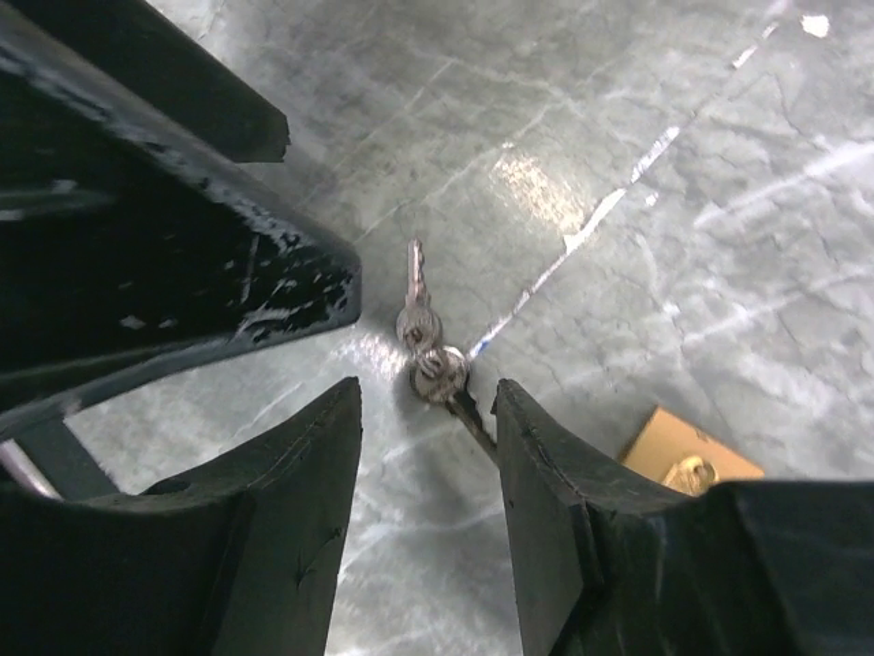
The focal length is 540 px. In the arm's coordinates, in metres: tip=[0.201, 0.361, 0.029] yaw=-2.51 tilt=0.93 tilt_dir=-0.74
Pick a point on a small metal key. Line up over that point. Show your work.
Small metal key: pixel (419, 327)
Where the gripper would land: (443, 386)
Gap right in the picture ≈ -0.008 m
Gap up in the picture ≈ 0.018 m
Picture right, in the arm's axes = (cos(yaw), sin(yaw)) = (cos(-2.51), sin(-2.51)) = (-0.807, -0.590)
Picture up, in the arm's axes = (-sin(yaw), cos(yaw)) = (0.590, -0.807)
Move = gap right × picture right + gap up × picture up = -0.008 × (-0.807, -0.590) + 0.018 × (0.590, -0.807) = (0.017, -0.010) m
New position = tip + move = (0.201, 0.361) + (0.017, -0.010) = (0.218, 0.351) m
Length of the move = √(0.017² + (-0.010)²) = 0.01972 m
Lined up to begin with (within 0.02 m)? 0.01972 < 0.02, so yes
